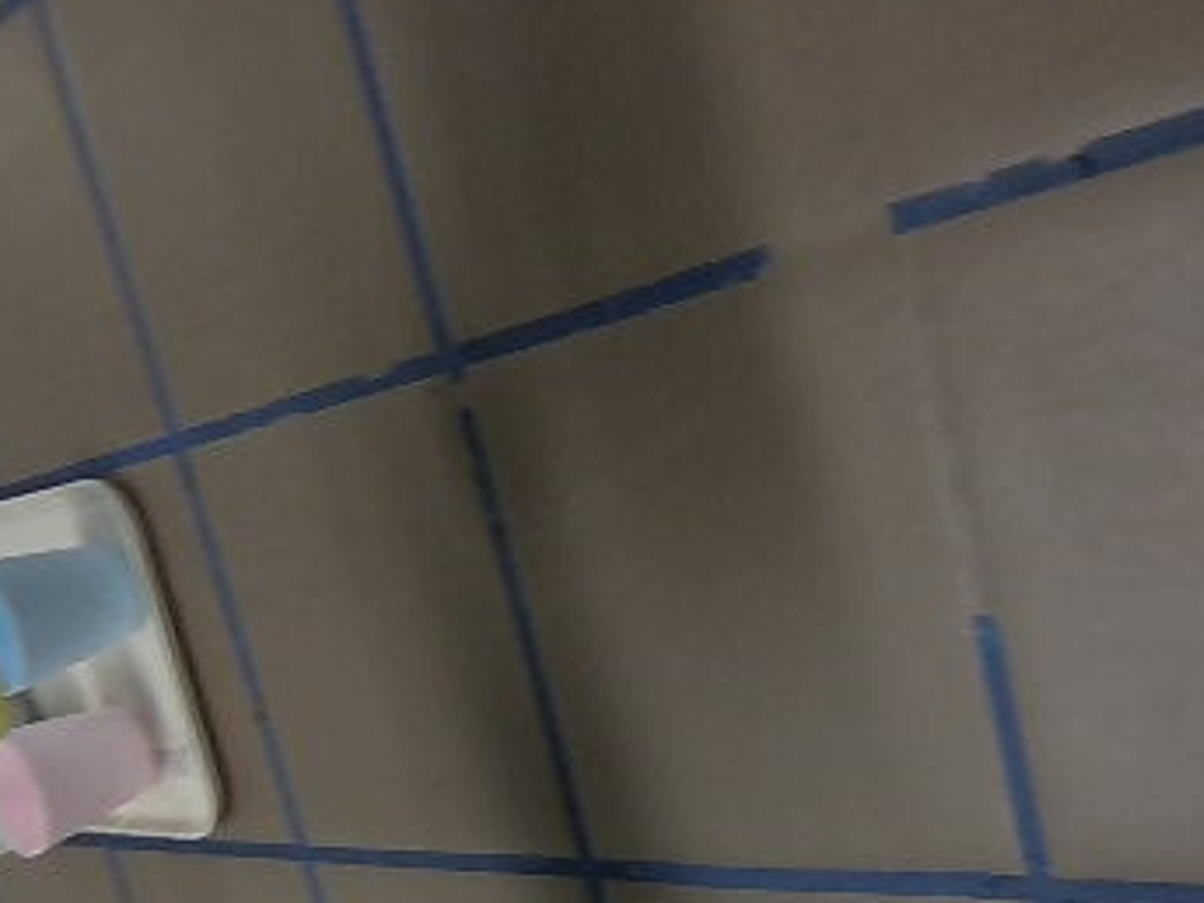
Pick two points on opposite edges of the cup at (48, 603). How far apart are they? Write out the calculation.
Physical size ≈ 6.4 cm
Endpoints: (25, 556), (76, 659)
Size in pixels = √((76 − 25)² + (659 − 556)²) = 115 px
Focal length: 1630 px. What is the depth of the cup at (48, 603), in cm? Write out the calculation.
Depth = focal length × physical size ÷ size in pixels = 1630 × 6.4 ÷ 115 = 90.7 cm
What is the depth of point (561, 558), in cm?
69.5
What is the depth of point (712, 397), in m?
0.608
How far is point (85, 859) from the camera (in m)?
1.128
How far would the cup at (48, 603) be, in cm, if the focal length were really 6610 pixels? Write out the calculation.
Depth = focal length × physical size ÷ size in pixels = 6610 × 6.4 ÷ 115 = 367.9 cm
